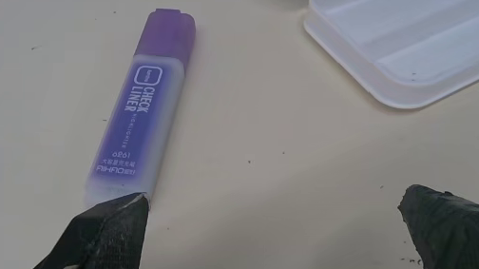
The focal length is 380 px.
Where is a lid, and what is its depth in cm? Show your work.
Position in the image: (169, 30)
Endpoints: (144, 28), (193, 43)
Size in the image = sqrt((193 - 144)^2 + (43 - 28)^2) = 51 px
Actual size ≈ 2.6 cm
Distance from the camera = focal length * actual size / size in the image = 380 * 2.6 / 51 = 19.4 cm
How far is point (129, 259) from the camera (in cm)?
8.6
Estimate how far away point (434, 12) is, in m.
0.23
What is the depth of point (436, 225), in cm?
8.5
